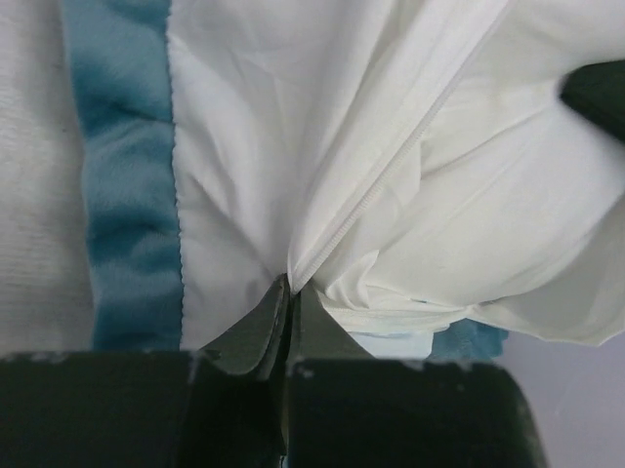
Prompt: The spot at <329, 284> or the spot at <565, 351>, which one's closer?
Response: The spot at <329, 284>

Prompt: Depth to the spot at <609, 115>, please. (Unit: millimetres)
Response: ~160 mm

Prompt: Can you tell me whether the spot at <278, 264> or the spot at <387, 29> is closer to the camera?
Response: The spot at <387, 29>

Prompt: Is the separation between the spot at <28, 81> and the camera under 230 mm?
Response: Yes

